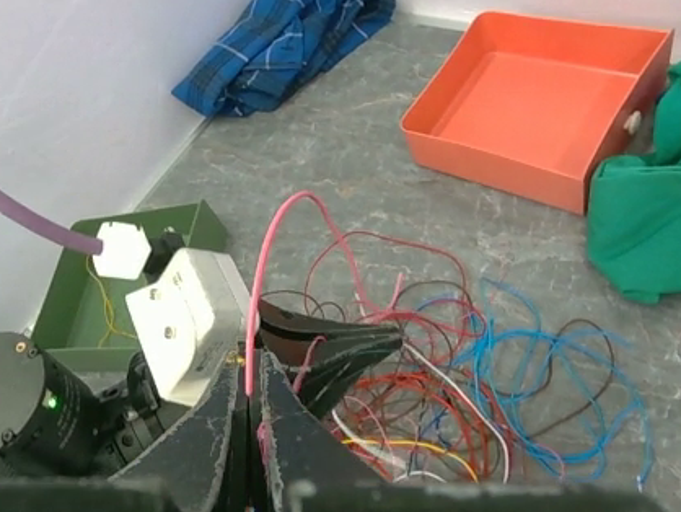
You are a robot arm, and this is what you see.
> Does the width of the orange tray at pixel (531, 101) exceed 8.7 cm? (Y/N)
Y
> To get to the green box at pixel (72, 323) in this view, which way must the orange tray at pixel (531, 101) slide, left or right?
Left
> Should the orange tray at pixel (531, 101) go down or up in the frame in order to reach the green box at pixel (72, 323)?
Down
